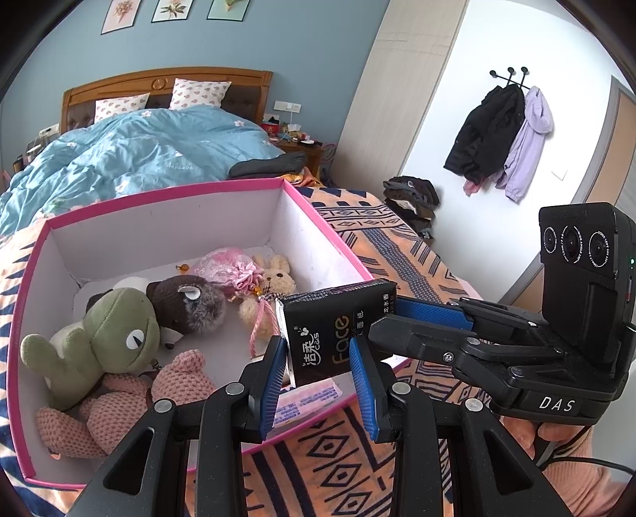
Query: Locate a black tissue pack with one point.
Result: (x=338, y=330)
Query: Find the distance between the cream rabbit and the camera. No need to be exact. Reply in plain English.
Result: The depth is 26 cm.
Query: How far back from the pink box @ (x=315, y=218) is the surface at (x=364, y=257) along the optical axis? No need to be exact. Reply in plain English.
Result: Just about 15 cm.
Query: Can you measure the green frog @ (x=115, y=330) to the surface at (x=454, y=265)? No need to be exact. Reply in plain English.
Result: About 170 cm.
